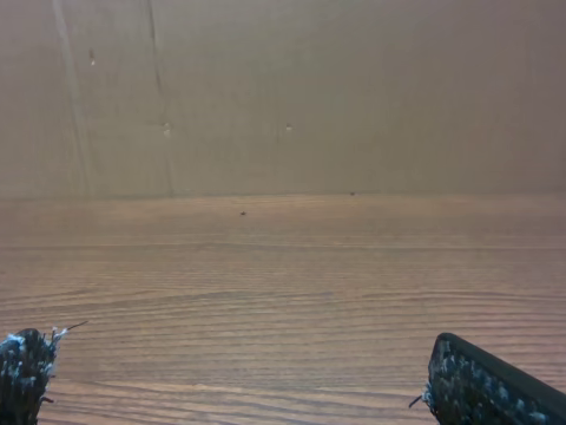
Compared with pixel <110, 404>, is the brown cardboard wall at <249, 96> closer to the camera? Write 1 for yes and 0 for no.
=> 0
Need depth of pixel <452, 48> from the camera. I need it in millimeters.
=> 550 mm.
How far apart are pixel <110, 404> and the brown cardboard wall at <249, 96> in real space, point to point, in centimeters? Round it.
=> 44 cm.
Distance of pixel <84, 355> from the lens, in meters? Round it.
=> 0.32 m.
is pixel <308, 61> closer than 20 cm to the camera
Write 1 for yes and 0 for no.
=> 0
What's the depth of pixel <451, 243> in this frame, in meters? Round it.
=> 0.50 m.
